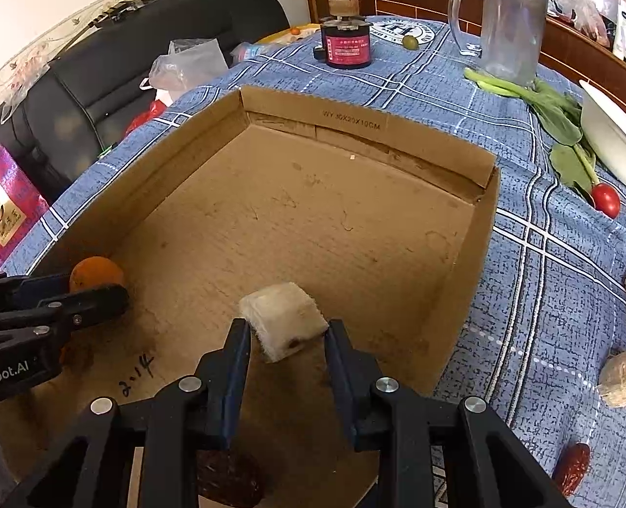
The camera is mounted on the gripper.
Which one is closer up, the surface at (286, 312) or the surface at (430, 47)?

the surface at (286, 312)

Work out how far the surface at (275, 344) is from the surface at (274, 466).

about 5.7 centimeters

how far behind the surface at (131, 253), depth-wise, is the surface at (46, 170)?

about 46.5 centimeters

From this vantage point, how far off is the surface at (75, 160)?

about 69.6 centimeters

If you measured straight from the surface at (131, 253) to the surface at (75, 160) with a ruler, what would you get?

about 87.4 centimeters

